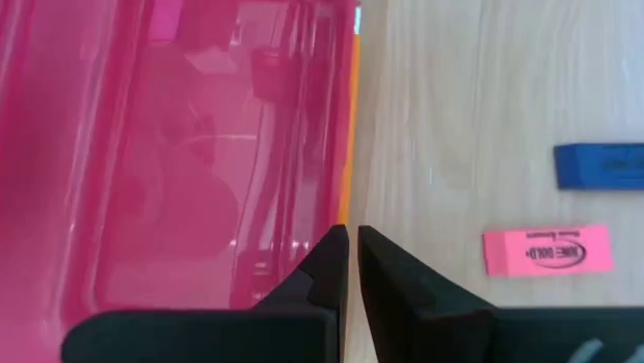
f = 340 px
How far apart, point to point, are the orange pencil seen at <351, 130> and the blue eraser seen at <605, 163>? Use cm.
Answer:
11.4 cm
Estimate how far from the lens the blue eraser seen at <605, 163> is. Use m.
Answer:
0.149 m
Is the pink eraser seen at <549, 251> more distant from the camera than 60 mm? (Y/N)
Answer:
Y
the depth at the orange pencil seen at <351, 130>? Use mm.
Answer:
159 mm
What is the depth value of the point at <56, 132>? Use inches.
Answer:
6.3 in
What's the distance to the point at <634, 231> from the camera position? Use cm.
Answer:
14.9 cm
